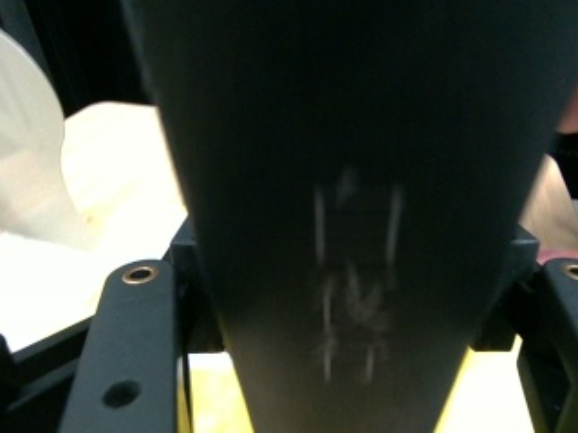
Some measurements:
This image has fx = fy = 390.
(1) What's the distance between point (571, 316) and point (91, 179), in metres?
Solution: about 0.436m
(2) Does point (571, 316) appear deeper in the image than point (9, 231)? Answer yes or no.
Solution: no
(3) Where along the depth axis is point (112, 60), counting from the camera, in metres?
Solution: about 1.292m
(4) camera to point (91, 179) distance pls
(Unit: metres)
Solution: about 0.414m
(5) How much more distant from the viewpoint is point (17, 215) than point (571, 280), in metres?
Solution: about 0.255m
